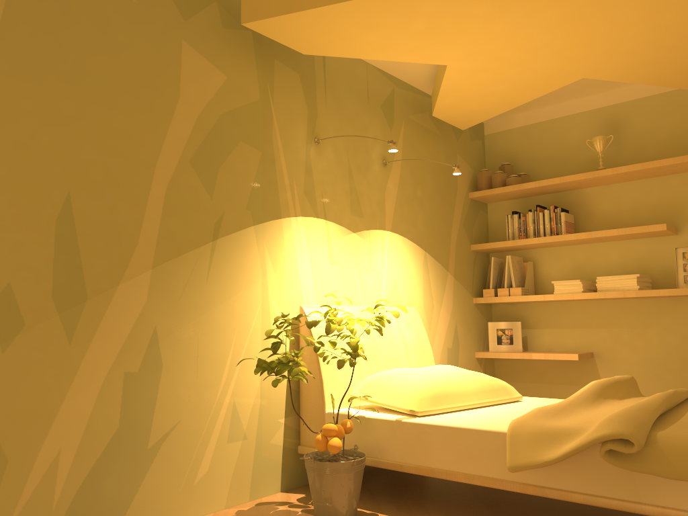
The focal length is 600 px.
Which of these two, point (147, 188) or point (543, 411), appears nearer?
point (543, 411)

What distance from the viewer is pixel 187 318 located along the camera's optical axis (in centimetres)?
253

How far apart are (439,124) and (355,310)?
1.73 meters

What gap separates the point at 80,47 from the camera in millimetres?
2268

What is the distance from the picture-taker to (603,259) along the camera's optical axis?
13.6 ft

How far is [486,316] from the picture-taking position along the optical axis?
4.58 m

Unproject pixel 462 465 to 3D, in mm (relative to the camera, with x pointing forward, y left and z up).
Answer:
(2335, -465, -815)

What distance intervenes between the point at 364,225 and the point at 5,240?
1971mm

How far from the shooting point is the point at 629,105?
4117 millimetres

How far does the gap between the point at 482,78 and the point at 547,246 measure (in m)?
1.54

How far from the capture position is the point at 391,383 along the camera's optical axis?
112 inches

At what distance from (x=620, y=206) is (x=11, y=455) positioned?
3.82m

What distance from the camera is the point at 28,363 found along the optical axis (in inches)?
80.0

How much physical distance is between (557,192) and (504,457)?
267 centimetres

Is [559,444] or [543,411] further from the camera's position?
[543,411]

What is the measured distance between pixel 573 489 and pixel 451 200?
2575mm

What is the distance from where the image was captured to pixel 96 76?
231cm

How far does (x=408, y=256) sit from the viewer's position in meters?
3.84

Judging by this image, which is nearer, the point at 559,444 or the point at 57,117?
the point at 559,444

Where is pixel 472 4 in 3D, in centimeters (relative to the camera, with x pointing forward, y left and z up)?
(257, -55, 109)

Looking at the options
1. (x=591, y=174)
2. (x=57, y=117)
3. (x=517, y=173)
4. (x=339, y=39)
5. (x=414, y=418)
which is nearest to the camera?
(x=57, y=117)

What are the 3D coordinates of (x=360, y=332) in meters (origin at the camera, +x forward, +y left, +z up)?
(3.21, -0.09, -0.40)

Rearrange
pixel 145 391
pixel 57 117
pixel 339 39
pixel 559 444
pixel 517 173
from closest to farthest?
pixel 559 444, pixel 57 117, pixel 145 391, pixel 339 39, pixel 517 173
